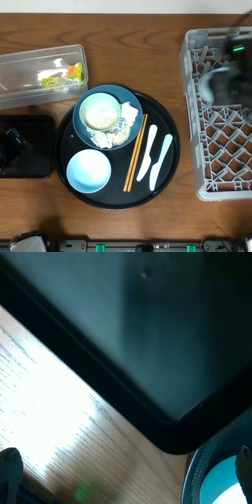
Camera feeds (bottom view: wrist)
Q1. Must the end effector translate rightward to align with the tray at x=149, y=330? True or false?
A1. True.

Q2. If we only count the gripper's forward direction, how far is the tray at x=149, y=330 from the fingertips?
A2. Approx. 13.2 centimeters.

